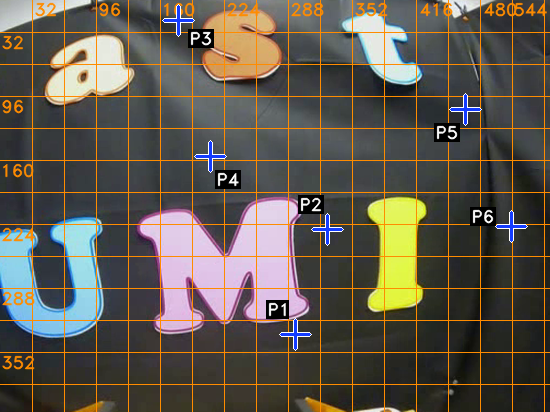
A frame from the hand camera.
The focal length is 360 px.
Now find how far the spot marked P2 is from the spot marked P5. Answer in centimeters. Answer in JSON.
{"value_cm": 63.7}
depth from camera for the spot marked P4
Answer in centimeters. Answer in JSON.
{"value_cm": 81.3}
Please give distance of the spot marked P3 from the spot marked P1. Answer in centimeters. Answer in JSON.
{"value_cm": 99.4}
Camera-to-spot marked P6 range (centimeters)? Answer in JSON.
{"value_cm": 89.9}
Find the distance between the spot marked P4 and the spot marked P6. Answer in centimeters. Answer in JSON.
{"value_cm": 87.5}
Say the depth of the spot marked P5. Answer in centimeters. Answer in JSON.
{"value_cm": 95.2}
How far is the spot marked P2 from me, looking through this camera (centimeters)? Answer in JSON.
{"value_cm": 83.8}
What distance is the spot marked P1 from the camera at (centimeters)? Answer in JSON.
{"value_cm": 79.7}
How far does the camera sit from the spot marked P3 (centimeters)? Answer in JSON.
{"value_cm": 84.6}
